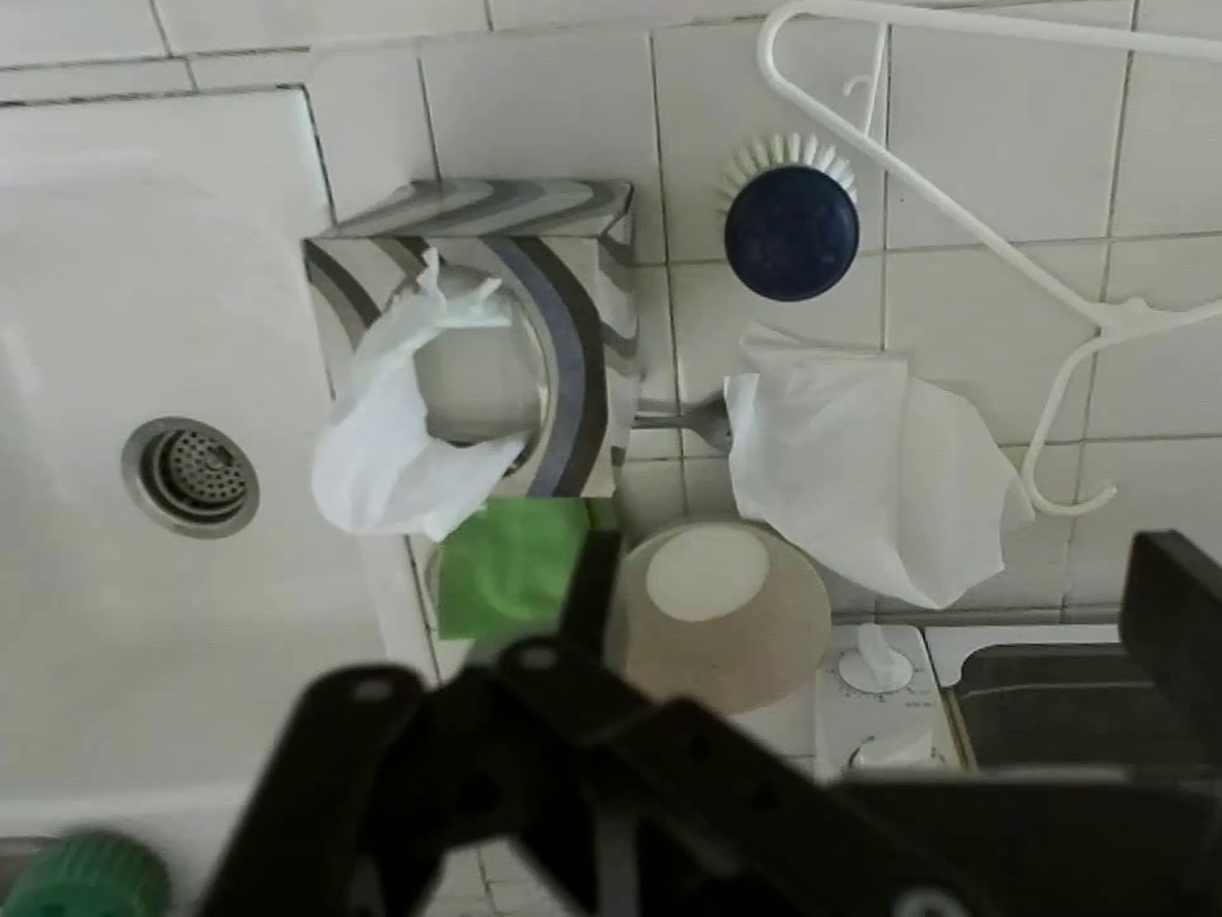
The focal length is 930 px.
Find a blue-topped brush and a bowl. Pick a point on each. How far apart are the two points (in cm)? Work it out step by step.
Blue-topped brush: pixel (791, 234), depth ≈ 40.0 cm
Bowl: pixel (722, 637), depth ≈ 55.4 cm
Offset across the image ≈ 20.3 cm
Depth offset = 55.4 - 40.0 = 15.4 cm
Distance = √(offset across the image² + depth offset²) = √(20.3² + 15.4²) = 25.5 cm
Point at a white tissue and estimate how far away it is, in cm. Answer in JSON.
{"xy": [378, 432], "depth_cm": 30.6}
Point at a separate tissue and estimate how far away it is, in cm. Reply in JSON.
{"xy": [868, 460], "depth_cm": 51.9}
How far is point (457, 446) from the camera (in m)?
0.357
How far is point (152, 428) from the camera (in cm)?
74.9
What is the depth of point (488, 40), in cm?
43.8
